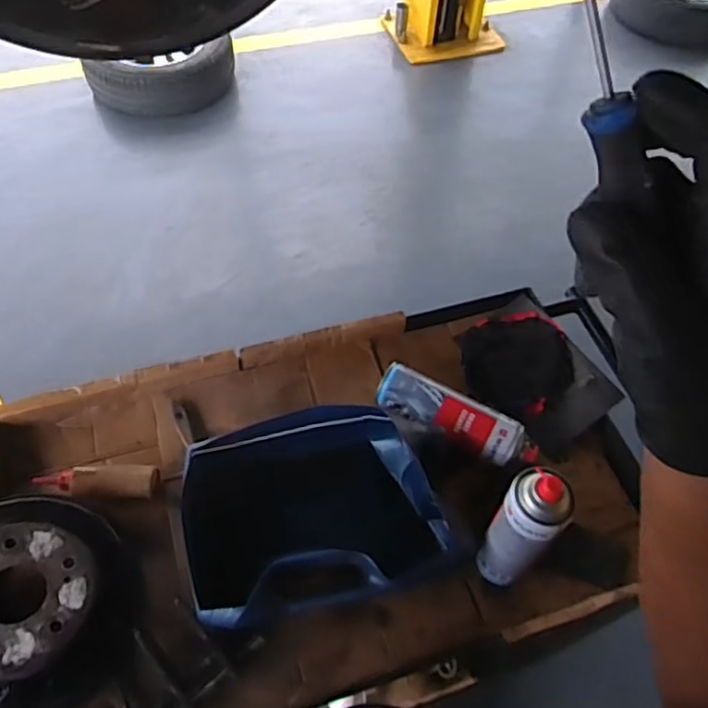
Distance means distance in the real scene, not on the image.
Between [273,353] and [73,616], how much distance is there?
42.3cm

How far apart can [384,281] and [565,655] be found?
1.17m

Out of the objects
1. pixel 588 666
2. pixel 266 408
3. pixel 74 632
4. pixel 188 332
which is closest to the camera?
pixel 74 632

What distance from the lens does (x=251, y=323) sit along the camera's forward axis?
200.3cm

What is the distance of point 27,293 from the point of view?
212.9 cm

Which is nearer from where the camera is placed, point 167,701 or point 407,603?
point 167,701

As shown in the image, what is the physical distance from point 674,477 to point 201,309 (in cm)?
185.2

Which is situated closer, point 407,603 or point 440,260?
point 407,603

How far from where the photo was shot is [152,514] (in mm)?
830

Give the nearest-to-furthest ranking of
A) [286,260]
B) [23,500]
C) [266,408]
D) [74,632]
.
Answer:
[74,632], [23,500], [266,408], [286,260]

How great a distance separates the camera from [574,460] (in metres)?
0.88

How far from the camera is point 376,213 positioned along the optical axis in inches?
96.21

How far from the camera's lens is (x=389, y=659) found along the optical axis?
2.445ft

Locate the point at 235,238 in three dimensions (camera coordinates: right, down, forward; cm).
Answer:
(-45.4, -44.4, 242.4)

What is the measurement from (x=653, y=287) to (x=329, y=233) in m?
2.31

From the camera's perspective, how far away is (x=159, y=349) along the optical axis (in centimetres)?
196.1

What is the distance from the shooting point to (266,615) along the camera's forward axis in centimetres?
73.0

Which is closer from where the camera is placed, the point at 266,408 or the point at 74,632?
the point at 74,632

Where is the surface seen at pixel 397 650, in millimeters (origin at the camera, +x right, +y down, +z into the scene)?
(52, 353, 754)

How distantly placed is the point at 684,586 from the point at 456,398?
514 mm

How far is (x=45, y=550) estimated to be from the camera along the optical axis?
721 millimetres

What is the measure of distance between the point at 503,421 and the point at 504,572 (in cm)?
19.9

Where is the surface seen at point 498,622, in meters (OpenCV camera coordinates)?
(0.176, 0.326, 0.768)
